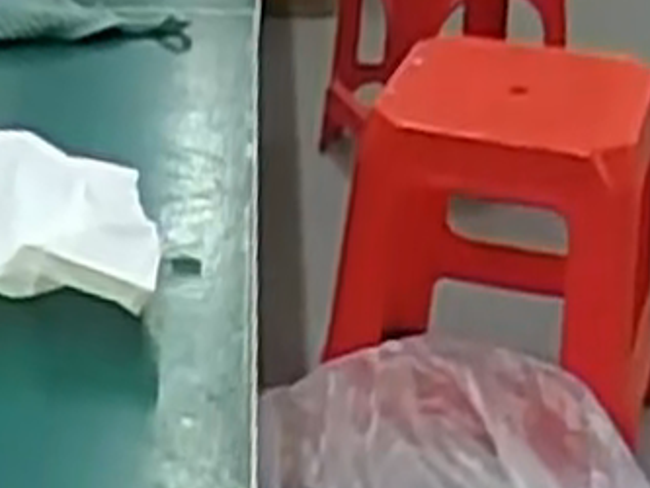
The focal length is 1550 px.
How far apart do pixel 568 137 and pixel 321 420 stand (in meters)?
0.488

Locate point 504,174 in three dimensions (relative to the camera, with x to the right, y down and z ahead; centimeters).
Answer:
(21.7, -8.4, 192.3)

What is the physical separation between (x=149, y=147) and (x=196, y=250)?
0.117 m

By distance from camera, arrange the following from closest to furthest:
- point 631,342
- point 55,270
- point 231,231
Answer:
point 55,270, point 231,231, point 631,342

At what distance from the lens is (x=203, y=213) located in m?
0.894

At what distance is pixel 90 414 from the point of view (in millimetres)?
734

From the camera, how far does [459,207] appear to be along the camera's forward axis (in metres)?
2.253

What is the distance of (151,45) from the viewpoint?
1.135 metres

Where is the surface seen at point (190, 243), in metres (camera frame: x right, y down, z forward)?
(-0.074, -0.001, 0.856)

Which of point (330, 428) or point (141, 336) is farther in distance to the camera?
point (330, 428)

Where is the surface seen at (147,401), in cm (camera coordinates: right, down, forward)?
(-8.4, 7.5, 73.1)

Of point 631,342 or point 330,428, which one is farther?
point 631,342

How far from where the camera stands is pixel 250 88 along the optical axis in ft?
3.495

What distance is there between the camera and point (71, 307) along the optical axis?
0.746 m

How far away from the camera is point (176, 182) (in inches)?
36.28

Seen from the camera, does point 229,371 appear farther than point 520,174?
No

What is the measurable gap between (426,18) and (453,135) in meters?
0.897

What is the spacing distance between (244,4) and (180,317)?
490 millimetres

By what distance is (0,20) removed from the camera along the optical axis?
1.089m

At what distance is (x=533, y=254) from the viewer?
2.337 metres

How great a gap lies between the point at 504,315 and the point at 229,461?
1.830 m

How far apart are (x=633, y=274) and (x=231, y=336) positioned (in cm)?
148.6

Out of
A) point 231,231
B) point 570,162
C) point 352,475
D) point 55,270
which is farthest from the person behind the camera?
point 570,162
